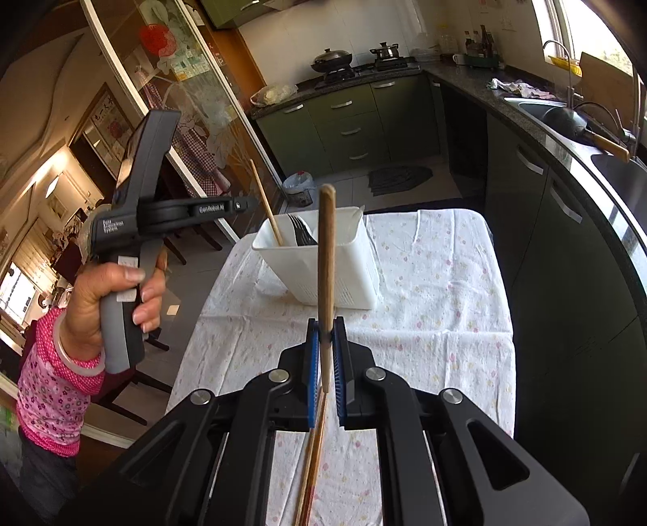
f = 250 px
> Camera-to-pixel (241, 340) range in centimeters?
43.4cm
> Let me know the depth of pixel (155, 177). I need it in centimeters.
14.4cm
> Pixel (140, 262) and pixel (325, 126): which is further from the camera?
Pixel (325, 126)
